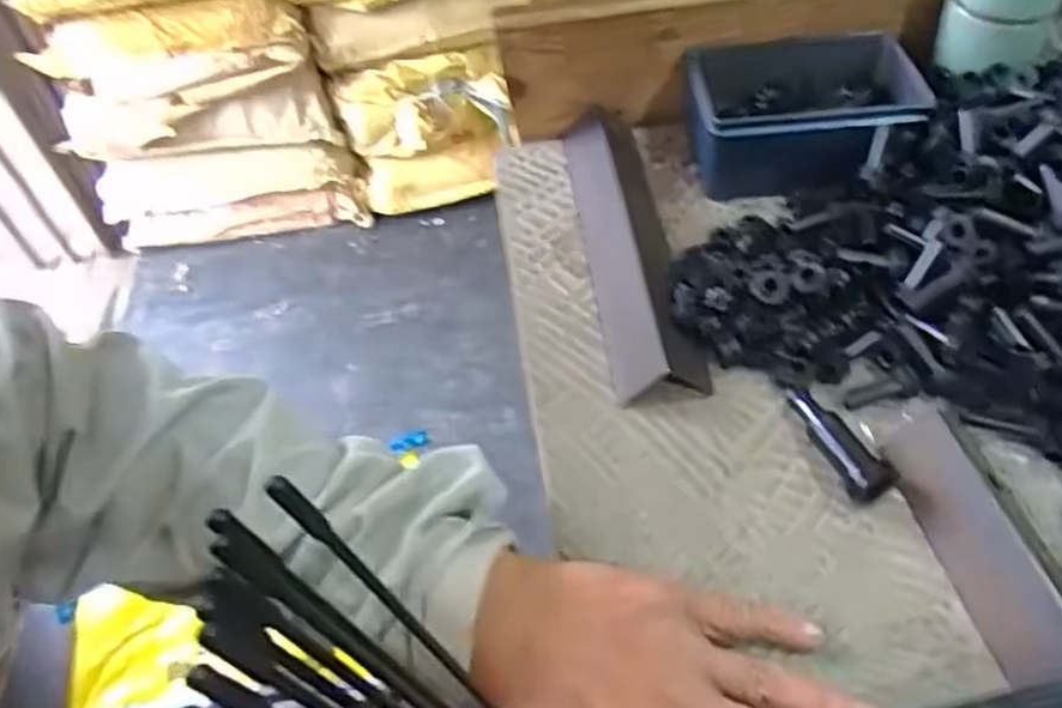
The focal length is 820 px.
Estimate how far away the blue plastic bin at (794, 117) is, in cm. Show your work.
Edges: (687, 127), (935, 100)
Real span ≈ 16.7 cm
Span in pixels = √((935 - 687)² + (127 - 100)²) = 249 px
Distance from the camera = focal length · real span / span in pixels = 820 · 16.7 / 249 = 55.0 cm
